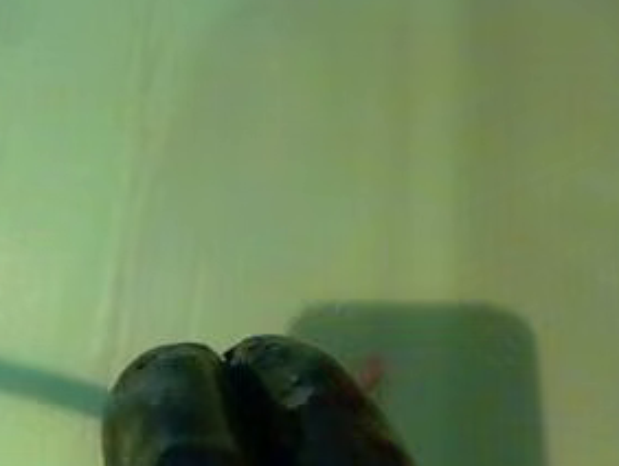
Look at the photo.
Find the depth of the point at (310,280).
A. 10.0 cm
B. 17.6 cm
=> B. 17.6 cm
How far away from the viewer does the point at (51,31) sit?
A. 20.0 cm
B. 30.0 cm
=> A. 20.0 cm
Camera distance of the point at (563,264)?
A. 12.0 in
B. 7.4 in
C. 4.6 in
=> B. 7.4 in
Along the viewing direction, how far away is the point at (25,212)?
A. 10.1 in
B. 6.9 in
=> B. 6.9 in
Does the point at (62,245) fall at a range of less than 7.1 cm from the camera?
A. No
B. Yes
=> A. No
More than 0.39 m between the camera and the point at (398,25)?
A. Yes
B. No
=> B. No
